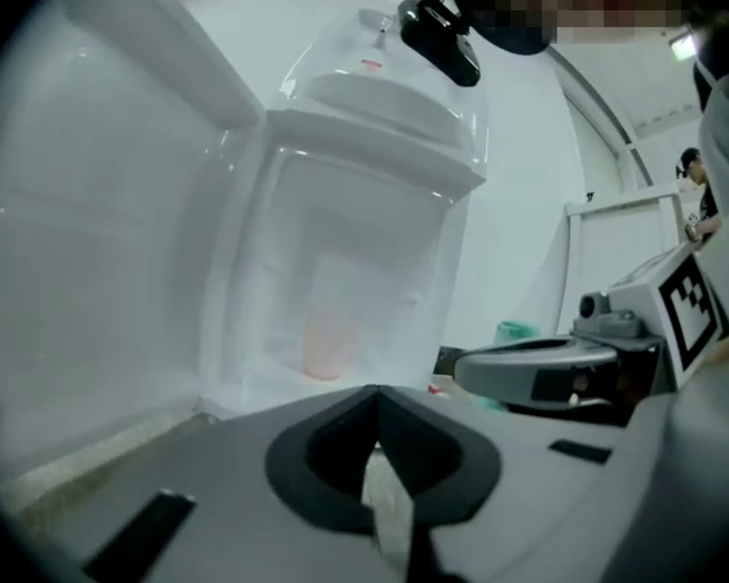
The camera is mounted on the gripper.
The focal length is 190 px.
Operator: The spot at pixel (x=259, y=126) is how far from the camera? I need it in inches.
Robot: 6.9 inches
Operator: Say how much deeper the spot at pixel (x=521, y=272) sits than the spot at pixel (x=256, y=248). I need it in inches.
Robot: 10.9 inches
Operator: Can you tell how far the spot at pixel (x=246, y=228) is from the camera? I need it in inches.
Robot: 8.5 inches
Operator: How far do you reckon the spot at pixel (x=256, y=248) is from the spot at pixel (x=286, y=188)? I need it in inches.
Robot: 3.5 inches
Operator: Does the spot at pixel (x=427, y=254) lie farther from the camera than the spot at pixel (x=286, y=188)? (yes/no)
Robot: yes
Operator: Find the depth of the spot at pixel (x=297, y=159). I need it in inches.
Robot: 9.1 inches
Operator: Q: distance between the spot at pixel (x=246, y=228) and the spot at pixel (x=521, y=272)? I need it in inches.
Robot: 27.7 inches
